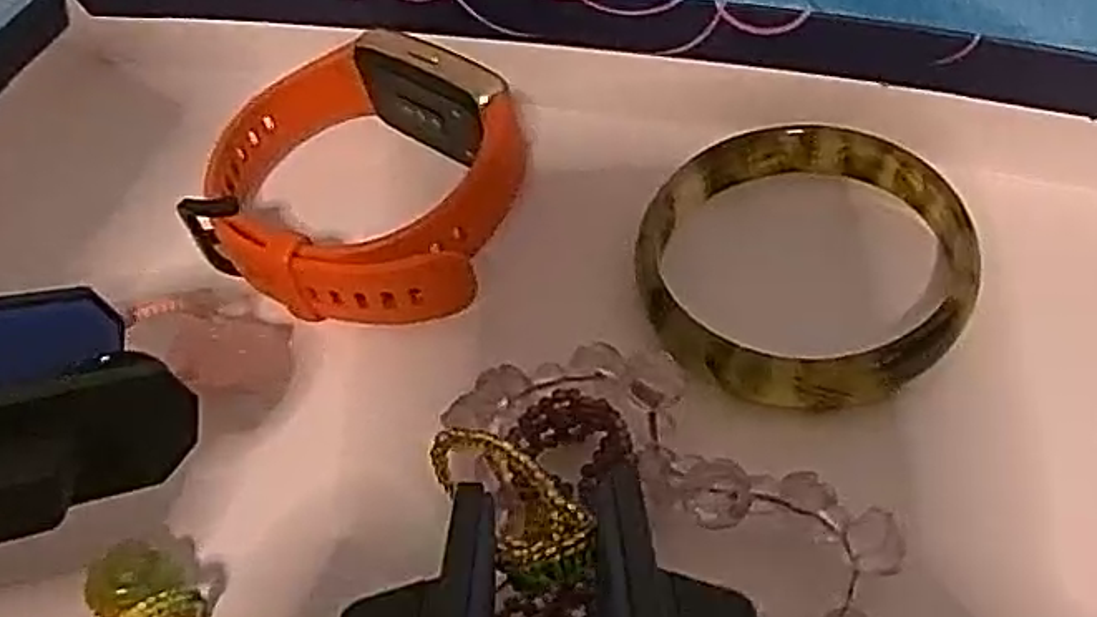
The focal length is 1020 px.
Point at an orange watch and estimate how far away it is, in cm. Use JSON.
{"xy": [425, 92], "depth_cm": 20.8}
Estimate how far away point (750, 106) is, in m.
0.201
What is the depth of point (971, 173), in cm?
18.7
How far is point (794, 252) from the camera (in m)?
0.184
